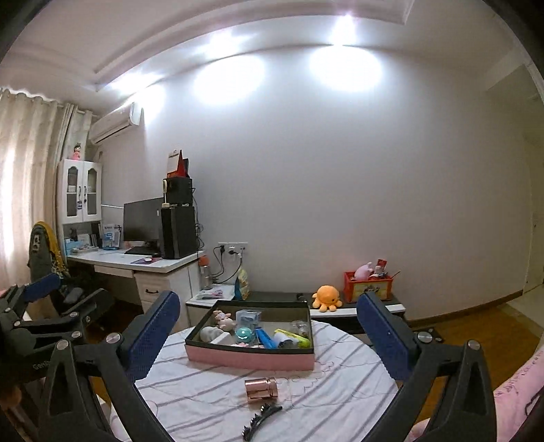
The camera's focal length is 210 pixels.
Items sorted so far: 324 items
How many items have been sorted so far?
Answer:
So far, 324 items have been sorted.
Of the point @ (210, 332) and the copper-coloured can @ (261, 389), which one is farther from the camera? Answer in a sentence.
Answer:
Of the copper-coloured can @ (261, 389) and the point @ (210, 332), the one farther from the camera is the point @ (210, 332).
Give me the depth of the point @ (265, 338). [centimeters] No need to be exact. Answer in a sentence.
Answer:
The camera is separated from the point @ (265, 338) by 43 centimetres.
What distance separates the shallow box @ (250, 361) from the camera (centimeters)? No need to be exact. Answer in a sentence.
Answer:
From the viewpoint of this photo, the shallow box @ (250, 361) is 36 centimetres away.
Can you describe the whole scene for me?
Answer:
A dark two-fingered gripper reaches into a bright room with a bare pale wall and a white sheet spread out in front of it. On the sheet are a wide box holding assorted items, a small boxy object and a dark slender object. A desk with a monitor and dark stacked boxes stands on the left, and an orange toy sits behind the sheet.
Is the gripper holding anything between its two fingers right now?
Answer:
No, nothing is held between the two fingers.
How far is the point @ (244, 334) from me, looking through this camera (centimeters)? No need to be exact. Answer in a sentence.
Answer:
From where the picture was taken, the point @ (244, 334) is about 46 centimetres away.
